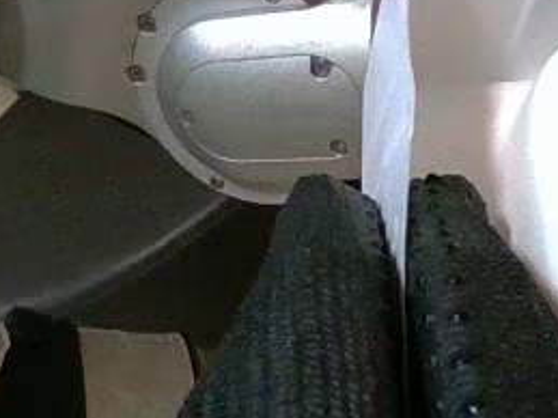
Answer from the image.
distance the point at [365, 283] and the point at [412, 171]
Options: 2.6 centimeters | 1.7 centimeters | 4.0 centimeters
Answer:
4.0 centimeters
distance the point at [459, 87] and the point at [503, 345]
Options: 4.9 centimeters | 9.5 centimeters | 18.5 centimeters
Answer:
9.5 centimeters
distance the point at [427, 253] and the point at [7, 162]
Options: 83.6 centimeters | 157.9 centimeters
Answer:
83.6 centimeters
